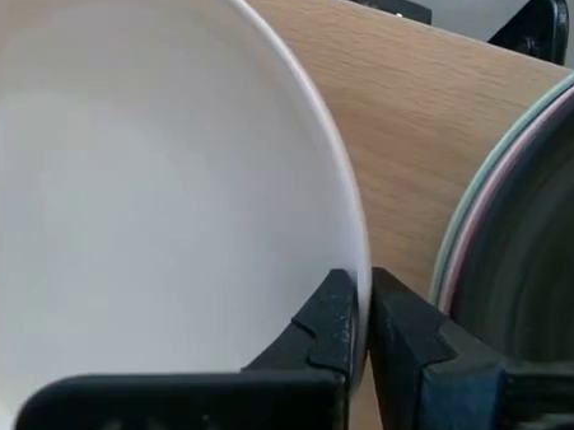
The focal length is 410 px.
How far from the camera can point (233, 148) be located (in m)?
0.13

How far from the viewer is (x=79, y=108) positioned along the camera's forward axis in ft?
0.47

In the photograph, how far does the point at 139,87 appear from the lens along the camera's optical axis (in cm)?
13.5

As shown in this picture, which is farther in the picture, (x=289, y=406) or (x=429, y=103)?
(x=429, y=103)

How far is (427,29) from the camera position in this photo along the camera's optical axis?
14.7 cm

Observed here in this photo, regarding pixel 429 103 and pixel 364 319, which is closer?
pixel 364 319

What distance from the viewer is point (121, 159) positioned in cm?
14.2

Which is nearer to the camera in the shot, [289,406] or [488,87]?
[289,406]

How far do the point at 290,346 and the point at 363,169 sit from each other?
9.8 cm

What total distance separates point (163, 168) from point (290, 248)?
51 mm

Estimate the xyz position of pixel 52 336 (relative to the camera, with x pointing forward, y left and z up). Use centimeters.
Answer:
(15.3, 8.3, -4.3)

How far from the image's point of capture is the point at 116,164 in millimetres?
143

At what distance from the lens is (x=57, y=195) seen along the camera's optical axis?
5.89 inches

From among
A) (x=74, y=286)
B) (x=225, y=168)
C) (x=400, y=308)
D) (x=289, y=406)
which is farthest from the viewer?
(x=74, y=286)

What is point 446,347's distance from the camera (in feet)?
0.21

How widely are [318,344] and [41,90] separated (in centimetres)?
13.6

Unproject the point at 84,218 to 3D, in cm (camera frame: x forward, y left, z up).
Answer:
(14.8, 6.9, -0.1)

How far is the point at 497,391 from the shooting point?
40 millimetres

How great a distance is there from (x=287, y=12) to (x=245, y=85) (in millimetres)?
52

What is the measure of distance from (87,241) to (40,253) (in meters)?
0.02

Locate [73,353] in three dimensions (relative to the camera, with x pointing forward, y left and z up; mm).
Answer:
(151, 75, -49)

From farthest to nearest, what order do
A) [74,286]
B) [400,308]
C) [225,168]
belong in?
[74,286], [225,168], [400,308]

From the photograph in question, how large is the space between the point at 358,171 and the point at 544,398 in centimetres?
12.3
